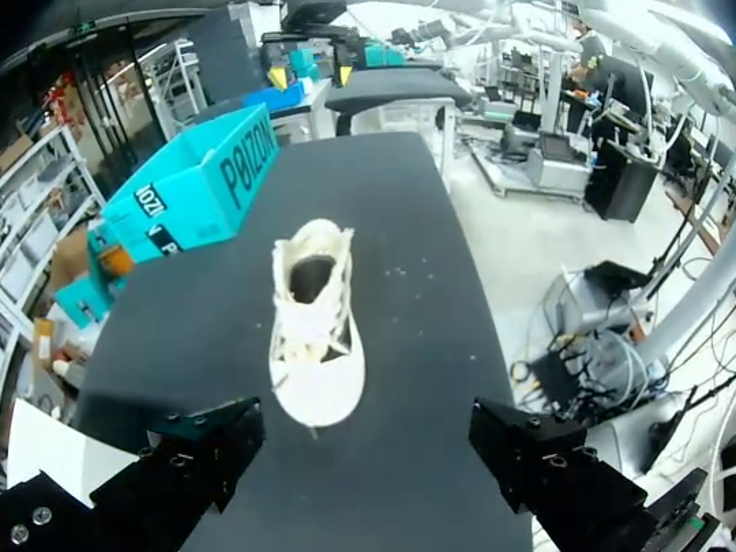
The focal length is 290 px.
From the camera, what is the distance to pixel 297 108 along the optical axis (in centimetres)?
125.0

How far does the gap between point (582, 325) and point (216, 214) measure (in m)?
1.071

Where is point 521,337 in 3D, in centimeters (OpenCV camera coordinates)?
(58.7, 22.2, 97.3)

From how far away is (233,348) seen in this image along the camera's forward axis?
0.329m

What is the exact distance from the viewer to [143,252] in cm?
47.5

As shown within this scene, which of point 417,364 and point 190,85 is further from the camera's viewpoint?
point 190,85

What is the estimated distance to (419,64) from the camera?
226.3 centimetres

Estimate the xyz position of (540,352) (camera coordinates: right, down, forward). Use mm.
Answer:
(650, 271, 916)

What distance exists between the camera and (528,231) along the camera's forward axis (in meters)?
1.508

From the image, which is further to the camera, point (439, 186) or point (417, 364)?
point (439, 186)

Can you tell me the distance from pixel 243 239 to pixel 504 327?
95.6 cm

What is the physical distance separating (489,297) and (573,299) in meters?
0.430

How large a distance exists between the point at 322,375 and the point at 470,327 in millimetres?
180

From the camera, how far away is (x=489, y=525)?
0.171 meters

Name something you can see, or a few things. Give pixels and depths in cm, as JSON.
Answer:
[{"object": "shoe", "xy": [314, 331], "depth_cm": 24.7}]

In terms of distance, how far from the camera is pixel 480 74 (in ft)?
10.683

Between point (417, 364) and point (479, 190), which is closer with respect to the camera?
point (417, 364)

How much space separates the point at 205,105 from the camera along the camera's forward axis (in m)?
2.626
